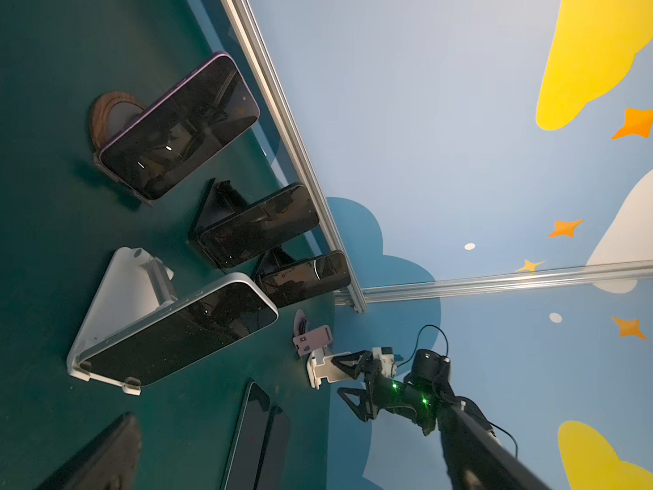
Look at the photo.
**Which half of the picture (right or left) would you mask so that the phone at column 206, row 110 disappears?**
left

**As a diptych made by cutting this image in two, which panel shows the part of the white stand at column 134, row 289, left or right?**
left

